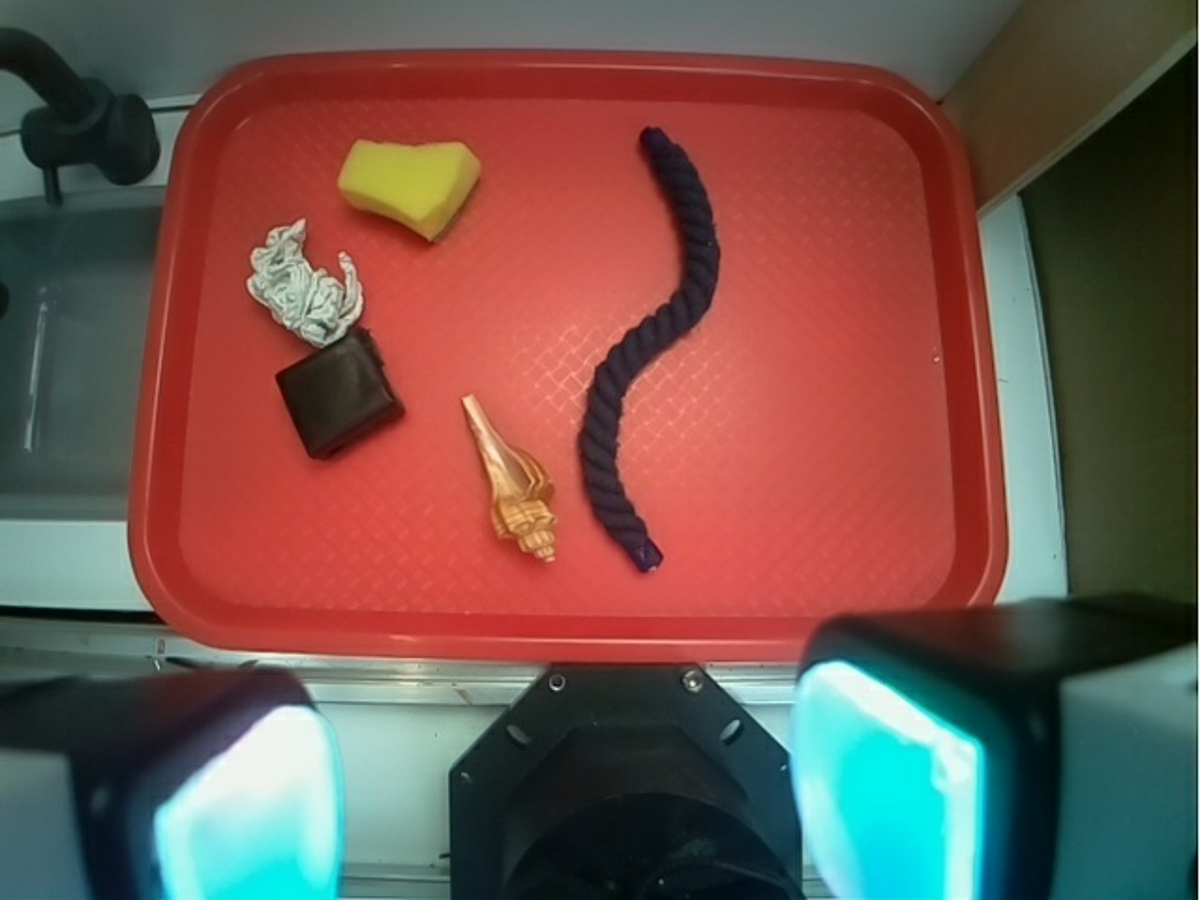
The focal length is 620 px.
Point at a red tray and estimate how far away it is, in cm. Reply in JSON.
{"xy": [563, 600], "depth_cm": 28.9}
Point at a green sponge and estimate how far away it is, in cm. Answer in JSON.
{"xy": [409, 186], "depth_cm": 28.3}
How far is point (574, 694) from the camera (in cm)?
27.1
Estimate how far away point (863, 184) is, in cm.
31.2
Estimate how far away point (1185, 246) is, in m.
0.225
